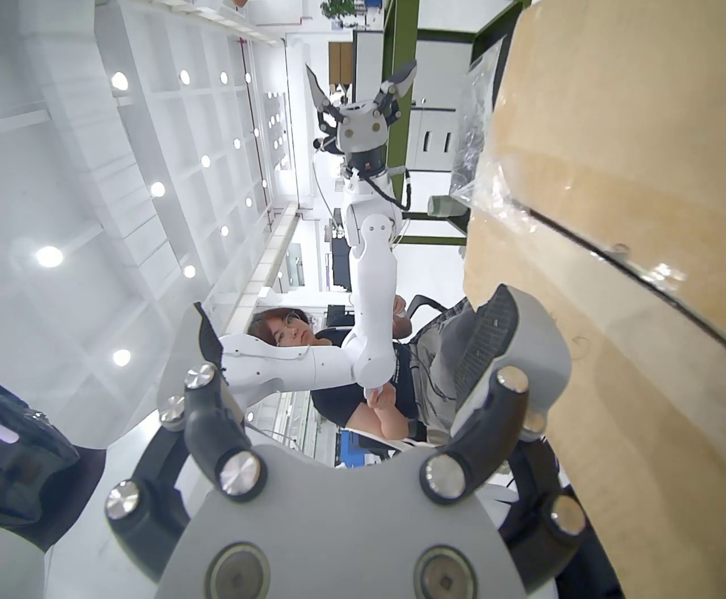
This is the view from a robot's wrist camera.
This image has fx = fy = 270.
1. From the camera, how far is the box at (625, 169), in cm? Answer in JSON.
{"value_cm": 10}
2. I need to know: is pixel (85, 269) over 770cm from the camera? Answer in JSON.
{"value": false}
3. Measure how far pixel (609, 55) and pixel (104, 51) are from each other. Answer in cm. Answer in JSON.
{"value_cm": 617}
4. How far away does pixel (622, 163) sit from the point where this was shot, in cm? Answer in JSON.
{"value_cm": 10}
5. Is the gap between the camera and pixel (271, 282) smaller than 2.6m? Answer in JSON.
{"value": false}
